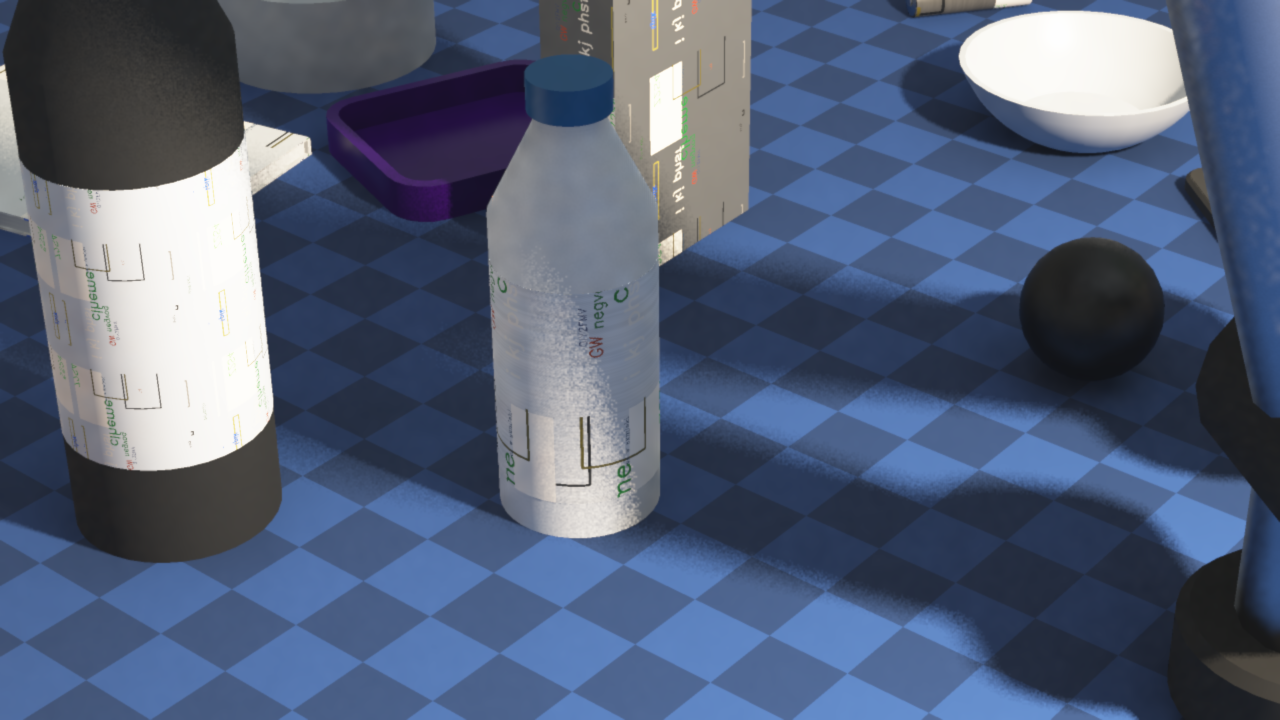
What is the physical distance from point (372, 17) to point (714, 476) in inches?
15.23

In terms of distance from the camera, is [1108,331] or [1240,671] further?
[1108,331]

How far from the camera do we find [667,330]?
1.017 metres

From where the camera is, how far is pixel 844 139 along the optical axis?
116.8cm

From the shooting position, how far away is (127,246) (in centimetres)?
81.4

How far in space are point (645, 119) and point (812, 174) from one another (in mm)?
142

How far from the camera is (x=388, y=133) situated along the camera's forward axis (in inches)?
46.11

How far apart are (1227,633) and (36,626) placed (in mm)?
402

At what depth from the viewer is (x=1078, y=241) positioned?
0.964m

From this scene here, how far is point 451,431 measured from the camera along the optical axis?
95.3cm

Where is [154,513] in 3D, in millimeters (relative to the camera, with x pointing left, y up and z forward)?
(172, -54, 870)

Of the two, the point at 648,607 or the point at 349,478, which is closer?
the point at 648,607

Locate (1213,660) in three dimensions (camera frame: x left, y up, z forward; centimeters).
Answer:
(-18.1, -9.5, 77.5)

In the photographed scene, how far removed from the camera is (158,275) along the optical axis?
82.1 cm

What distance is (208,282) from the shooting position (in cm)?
83.2

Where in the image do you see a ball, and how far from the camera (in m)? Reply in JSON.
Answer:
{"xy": [1091, 309], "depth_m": 0.944}

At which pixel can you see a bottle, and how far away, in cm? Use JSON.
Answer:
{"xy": [575, 313], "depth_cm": 84.2}

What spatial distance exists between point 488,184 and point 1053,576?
355mm
